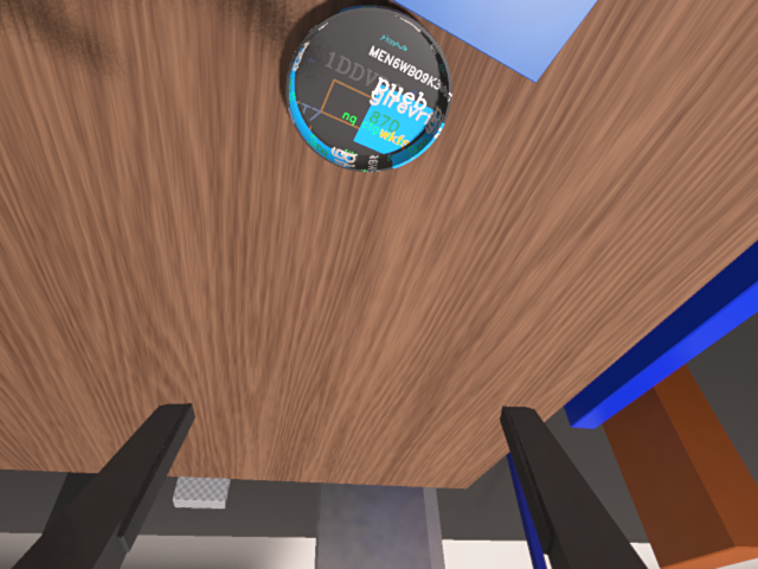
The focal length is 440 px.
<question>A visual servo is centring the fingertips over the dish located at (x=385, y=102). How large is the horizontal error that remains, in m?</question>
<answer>0.012 m</answer>
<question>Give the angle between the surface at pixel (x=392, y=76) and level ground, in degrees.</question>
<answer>0 degrees</answer>
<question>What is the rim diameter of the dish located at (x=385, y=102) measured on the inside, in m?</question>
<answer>0.074 m</answer>
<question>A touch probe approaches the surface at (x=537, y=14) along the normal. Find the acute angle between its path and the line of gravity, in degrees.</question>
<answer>0 degrees</answer>
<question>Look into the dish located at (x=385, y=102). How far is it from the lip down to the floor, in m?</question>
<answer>0.010 m</answer>
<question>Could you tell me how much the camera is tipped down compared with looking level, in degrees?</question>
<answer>42 degrees</answer>
